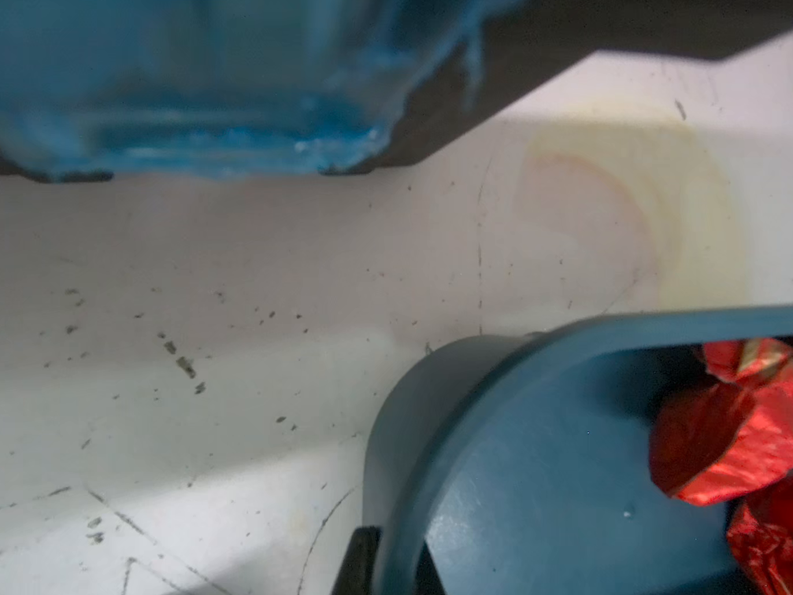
- Give the sideways, vertical and forward/back distances from the fingertips to the small red foil packet at (741, 430). Roughly is fine. Answer in a sentence.
- Getting the fingertips onto the small red foil packet at (741, 430) requires moving 11 cm to the right, 1 cm up and 3 cm forward.
